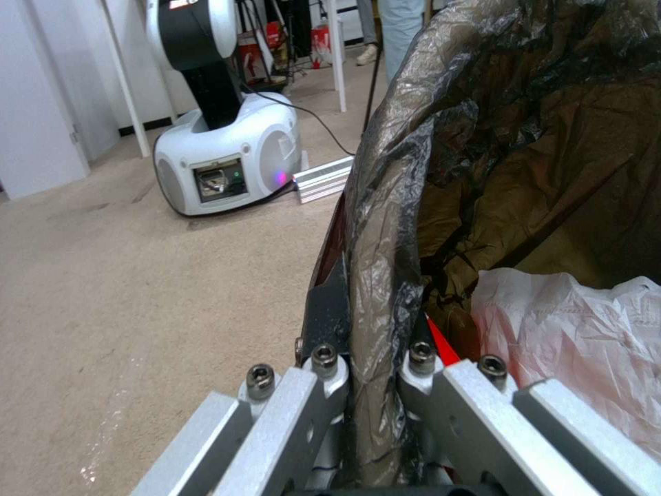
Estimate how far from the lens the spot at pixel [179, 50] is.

It's 1035 mm away.

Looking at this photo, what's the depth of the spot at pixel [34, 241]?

It's about 1356 mm away.

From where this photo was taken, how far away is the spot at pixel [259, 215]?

I'd say 1184 mm.

